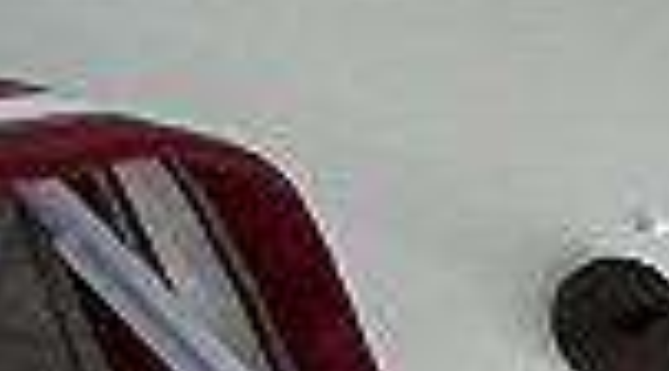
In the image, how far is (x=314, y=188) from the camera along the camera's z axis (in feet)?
0.649

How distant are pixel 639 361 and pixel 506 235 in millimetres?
53

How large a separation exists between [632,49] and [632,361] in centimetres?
12.3

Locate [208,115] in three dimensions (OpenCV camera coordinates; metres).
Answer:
(-0.044, -0.024, 0.204)

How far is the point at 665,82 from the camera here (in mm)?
230

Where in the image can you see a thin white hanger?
[155, 321]

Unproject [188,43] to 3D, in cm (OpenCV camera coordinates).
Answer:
(-5.3, -5.2, 21.5)

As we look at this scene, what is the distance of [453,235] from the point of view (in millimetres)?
196

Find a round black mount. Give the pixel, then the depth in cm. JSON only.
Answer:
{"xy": [619, 327], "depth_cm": 18.2}

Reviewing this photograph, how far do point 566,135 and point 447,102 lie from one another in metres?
0.044

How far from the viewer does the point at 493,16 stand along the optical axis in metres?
0.235

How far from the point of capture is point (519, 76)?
22.5cm

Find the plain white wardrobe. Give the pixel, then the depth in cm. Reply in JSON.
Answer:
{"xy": [433, 49], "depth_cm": 22.5}

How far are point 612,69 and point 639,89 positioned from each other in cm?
1.2

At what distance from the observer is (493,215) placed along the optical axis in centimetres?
20.1

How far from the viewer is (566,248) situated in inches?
7.82

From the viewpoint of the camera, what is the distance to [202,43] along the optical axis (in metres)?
0.216
